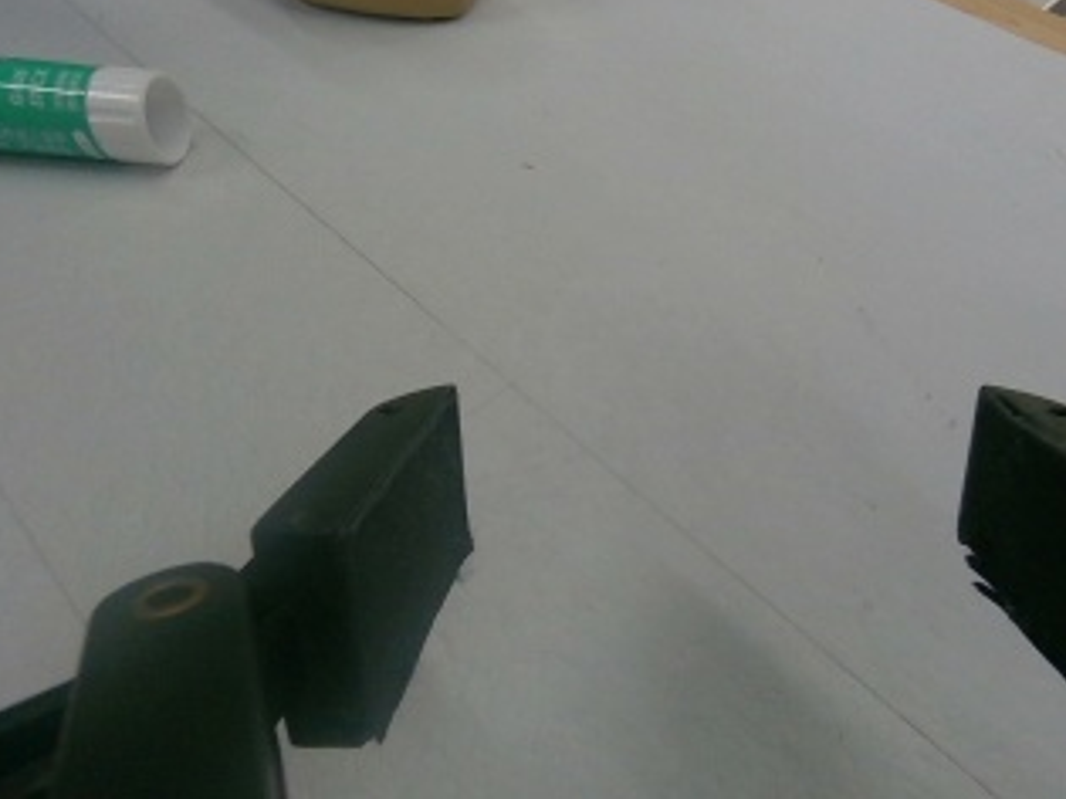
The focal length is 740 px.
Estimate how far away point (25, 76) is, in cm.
19.4
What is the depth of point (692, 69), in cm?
27.9
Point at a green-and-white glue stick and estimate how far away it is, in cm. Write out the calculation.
Location: (15, 106)
Endpoints: (56, 152), (63, 64)
Size in pixels = sqrt((63 - 56)^2 + (152 - 64)^2) = 88 px
True size: about 2.3 cm
Depth = focal length * true size / size in pixels = 740 * 2.3 / 88 = 19.3 cm
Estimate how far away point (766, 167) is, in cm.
24.2
